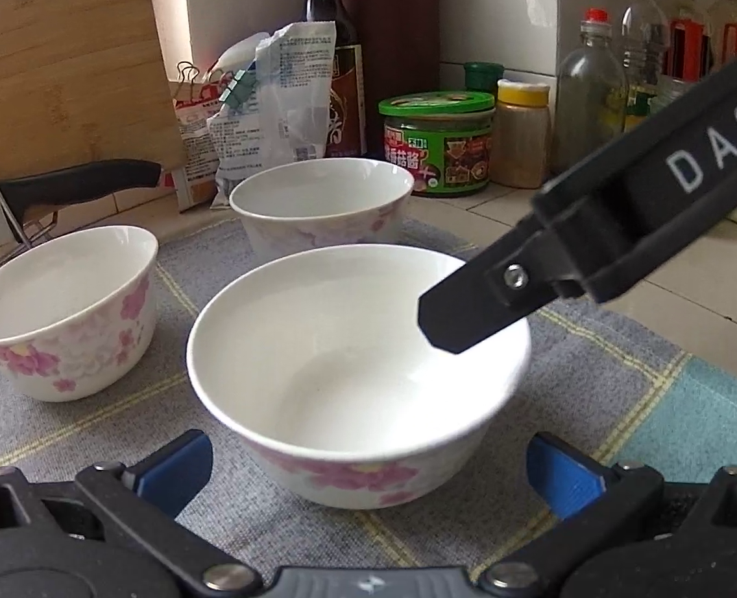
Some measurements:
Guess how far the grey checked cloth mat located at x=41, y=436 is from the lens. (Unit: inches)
Estimated at 6.9 in.

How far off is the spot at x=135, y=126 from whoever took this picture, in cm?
32.5 cm or so.

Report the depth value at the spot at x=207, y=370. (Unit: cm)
Estimated at 14.0 cm.

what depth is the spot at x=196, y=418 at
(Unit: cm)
The camera is 18.8 cm from the spot at x=196, y=418.

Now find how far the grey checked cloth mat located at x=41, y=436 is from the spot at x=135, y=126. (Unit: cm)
I'd say 24.8 cm.

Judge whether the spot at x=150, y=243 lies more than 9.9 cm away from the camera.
Yes.

